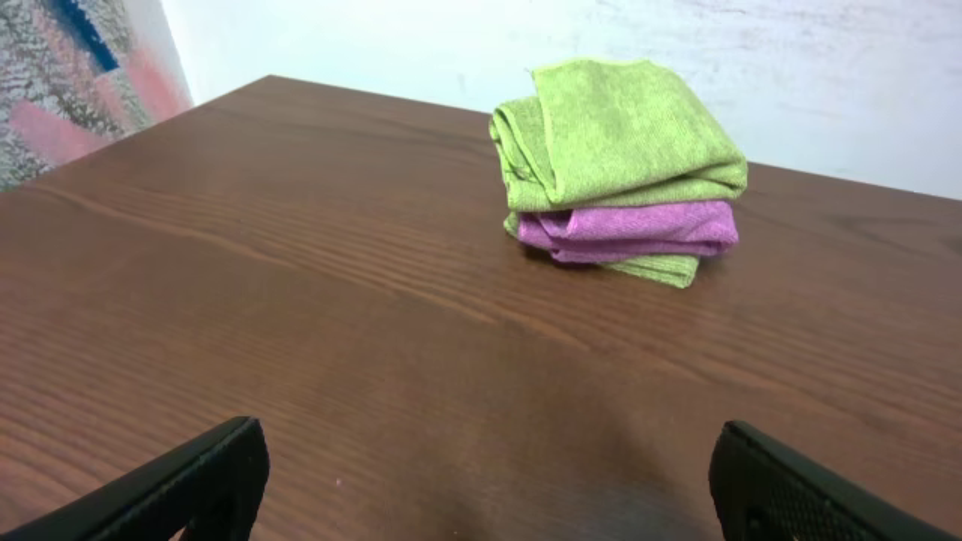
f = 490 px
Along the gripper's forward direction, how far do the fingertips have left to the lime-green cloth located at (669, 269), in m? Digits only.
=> 0.254
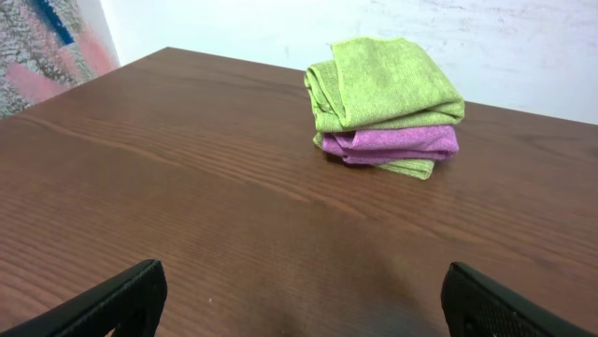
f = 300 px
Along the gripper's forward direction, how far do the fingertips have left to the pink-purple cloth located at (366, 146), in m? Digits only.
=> 0.230
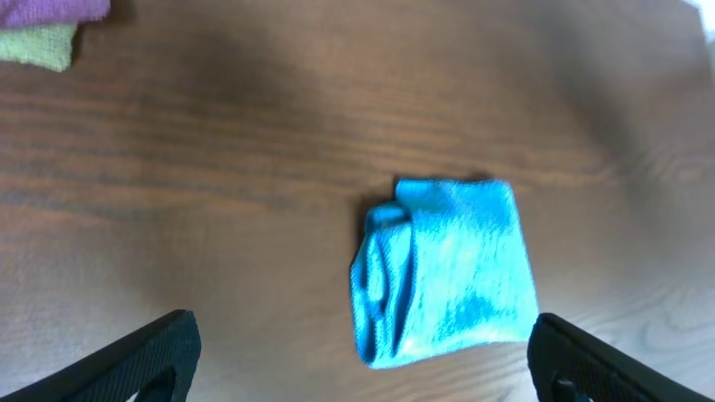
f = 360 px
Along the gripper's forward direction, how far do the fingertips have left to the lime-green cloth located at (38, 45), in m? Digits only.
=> 0.124
